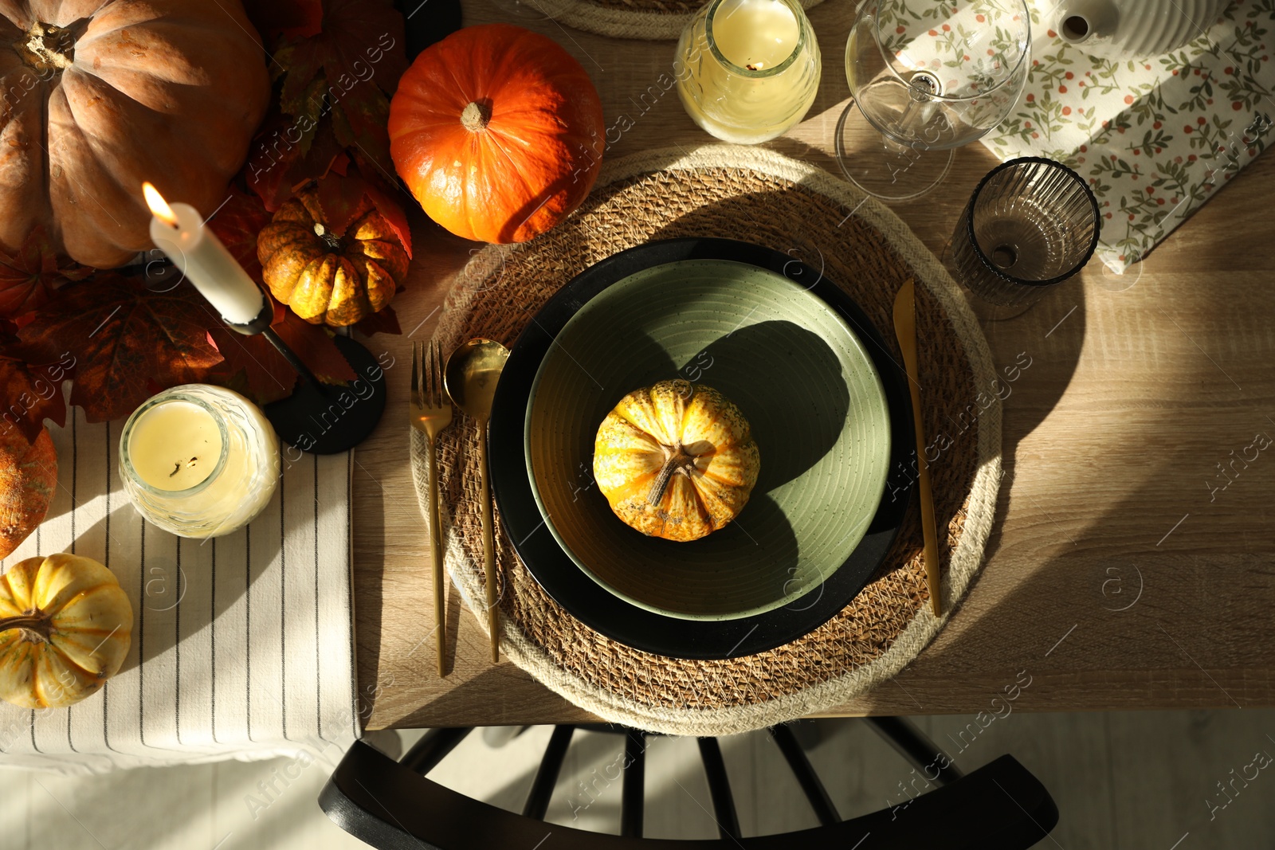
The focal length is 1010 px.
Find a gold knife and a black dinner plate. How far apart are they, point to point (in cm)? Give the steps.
Gold knife: at (922, 469), depth ~ 64.8 cm
Black dinner plate: at (620, 609), depth ~ 61.7 cm
Offset in the image plane ~ 21.1 cm
Depth offset = 64.8 - 61.7 = 3.1 cm
Distance = sqrt(offset in the image plane**2 + depth offset**2) = sqrt(21.1**2 + 3.1**2) = 21.3 cm
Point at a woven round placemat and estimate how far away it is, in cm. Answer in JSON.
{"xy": [871, 278], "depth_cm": 68.1}
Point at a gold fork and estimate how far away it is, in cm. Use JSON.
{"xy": [433, 425], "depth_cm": 65.7}
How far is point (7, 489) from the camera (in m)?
0.62
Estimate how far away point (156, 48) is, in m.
0.57
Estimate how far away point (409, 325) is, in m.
0.68
